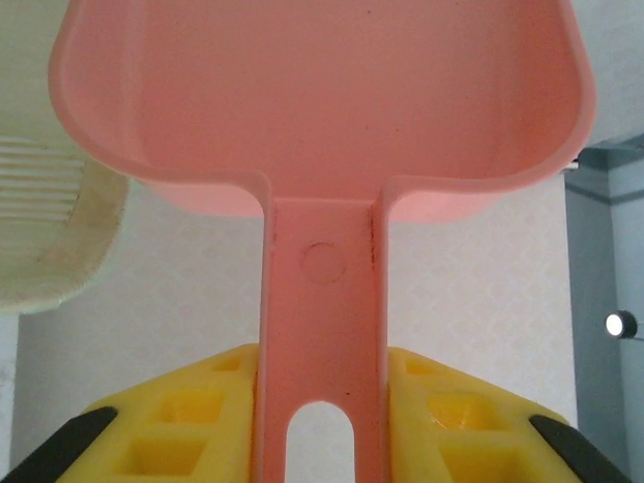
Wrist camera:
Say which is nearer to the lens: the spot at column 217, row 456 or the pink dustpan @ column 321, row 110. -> the spot at column 217, row 456
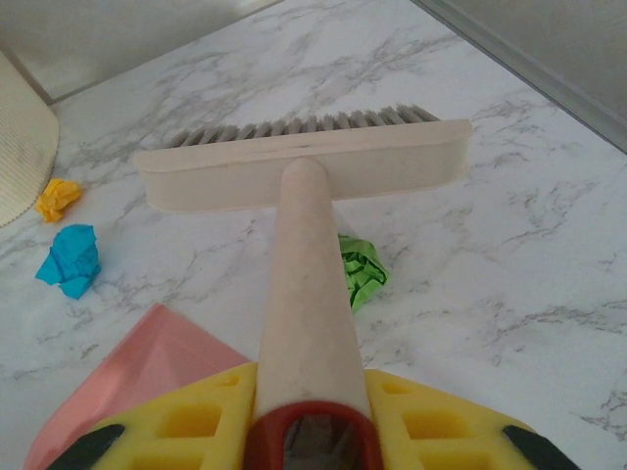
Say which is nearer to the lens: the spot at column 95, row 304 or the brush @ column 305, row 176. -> the brush @ column 305, row 176
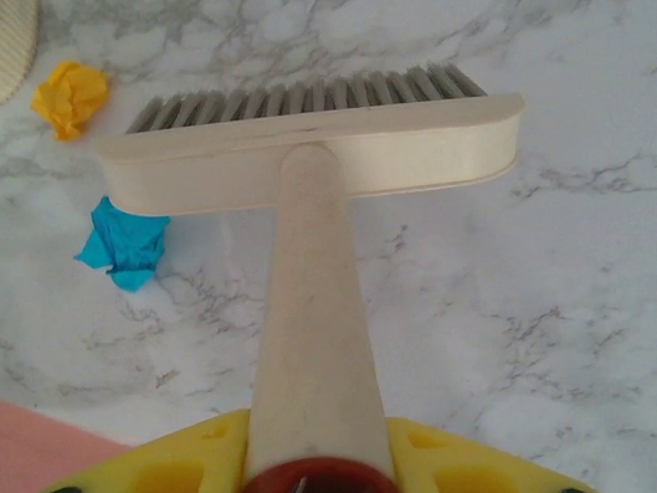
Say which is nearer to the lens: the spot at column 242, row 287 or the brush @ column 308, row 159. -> the brush @ column 308, row 159
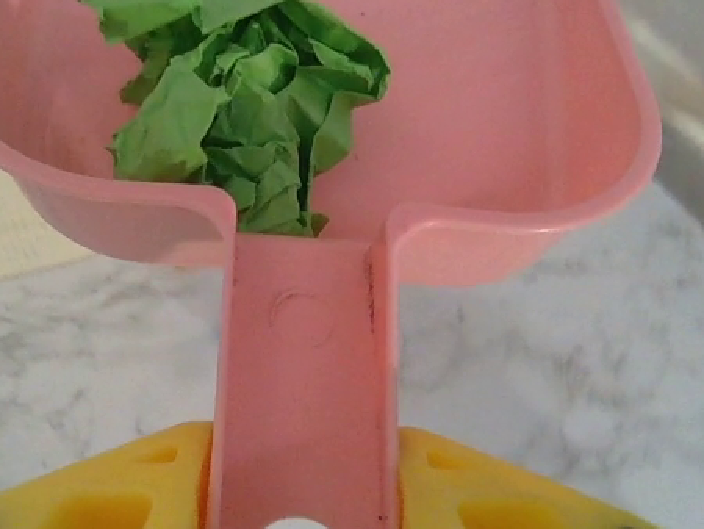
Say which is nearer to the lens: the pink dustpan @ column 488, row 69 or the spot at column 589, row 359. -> the pink dustpan @ column 488, row 69
